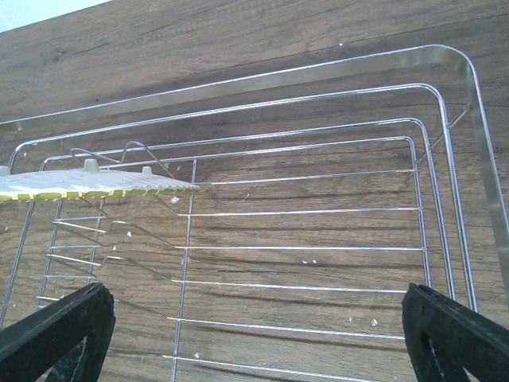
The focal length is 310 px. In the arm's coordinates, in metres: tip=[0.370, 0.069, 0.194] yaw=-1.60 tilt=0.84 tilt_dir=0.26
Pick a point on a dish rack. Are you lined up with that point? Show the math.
Dish rack: at (271, 274)
Where the gripper would land if lowered straight down: (323, 304)
Offset right in the image ≈ -0.044 m
Offset up in the image ≈ 0.026 m
Image right, in the arm's axes = (cos(yaw), sin(yaw)) = (cos(-1.60), sin(-1.60)) = (-0.029, -1.000)
Image up, in the arm's axes = (-sin(yaw), cos(yaw)) = (1.000, -0.029)
Move = offset right × image right + offset up × image up = -0.044 × (-0.029, -1.000) + 0.026 × (1.000, -0.029) = (0.027, 0.043) m
Target = tip + move = (0.370, 0.069) + (0.027, 0.043) = (0.397, 0.112) m
Length of the move = √(0.027² + 0.043²) = 0.051 m
Lined up (within 0.02 m)? 0.051 ≥ 0.02, so no
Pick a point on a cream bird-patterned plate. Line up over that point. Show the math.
Cream bird-patterned plate: at (87, 182)
Where the gripper would land if lowered straight down: (323, 304)
Offset right in the image ≈ -0.107 m
Offset up in the image ≈ 0.063 m
Image right, in the arm's axes = (cos(yaw), sin(yaw)) = (cos(-1.60), sin(-1.60)) = (-0.029, -1.000)
Image up, in the arm's axes = (-sin(yaw), cos(yaw)) = (1.000, -0.029)
Move = offset right × image right + offset up × image up = -0.107 × (-0.029, -1.000) + 0.063 × (1.000, -0.029) = (0.066, 0.105) m
Target = tip + move = (0.370, 0.069) + (0.066, 0.105) = (0.436, 0.174) m
Length of the move = √(0.066² + 0.105²) = 0.124 m
Lined up before moving (within 0.02 m)? 0.124 ≥ 0.02, so no
